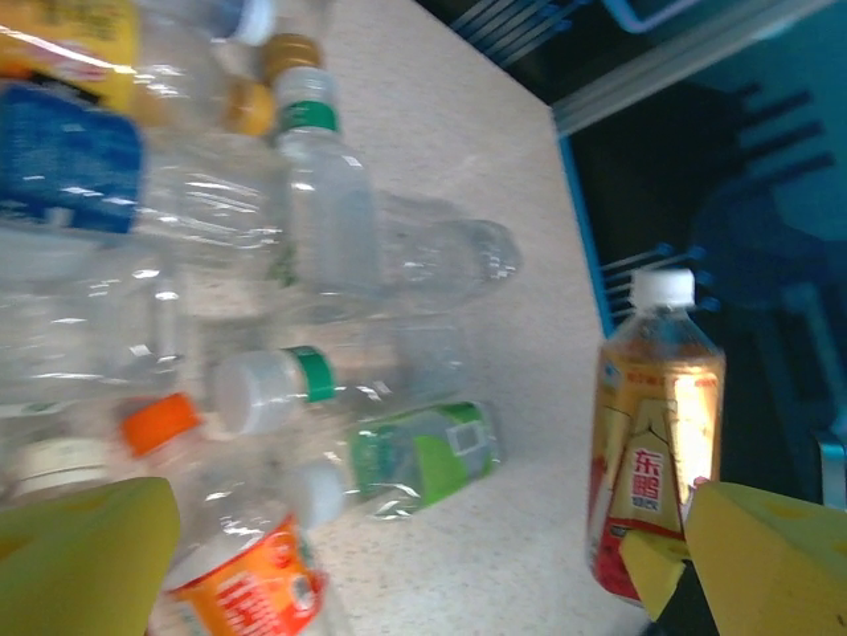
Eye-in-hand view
Input: If the photo were rotated 180 degrees, which side of the cap @ (172, 416) would the green label @ (312, 363) be on, right or left?
Output: left
Input: Would a sideways shift to the camera's right take the gripper away from or toward the green label @ (312, 363)?
Output: away from
Input: Suppose the gripper grabbed at its current spot and missed the cap @ (172, 416); from the camera's view, was the miss to the left or right of the cap @ (172, 416)?
Output: right
